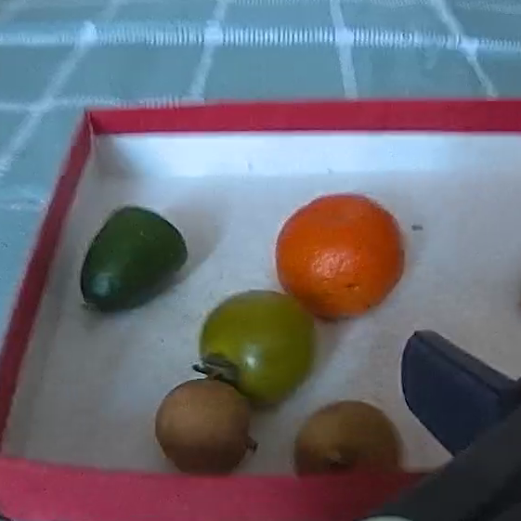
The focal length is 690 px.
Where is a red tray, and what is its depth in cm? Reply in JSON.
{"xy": [75, 478], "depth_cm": 14.8}
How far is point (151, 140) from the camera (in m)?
0.31
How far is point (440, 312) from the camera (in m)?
0.23
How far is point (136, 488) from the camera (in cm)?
14.8
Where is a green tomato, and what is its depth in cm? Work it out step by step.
Position in the image: (261, 345)
Edge pixels: (211, 312), (309, 374)
Size in the image = √((309 − 211)² + (374 − 312)²) = 116 px
Real size ≈ 3.4 cm
Depth = focal length × real size ÷ size in the image = 690 × 3.4 ÷ 116 = 20.2 cm
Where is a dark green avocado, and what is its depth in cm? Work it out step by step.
Position in the image: (133, 257)
Edge pixels: (87, 307), (166, 219)
Size in the image = √((166 − 87)² + (307 − 219)²) = 118 px
Real size ≈ 4.0 cm
Depth = focal length × real size ÷ size in the image = 690 × 4.0 ÷ 118 = 23.4 cm
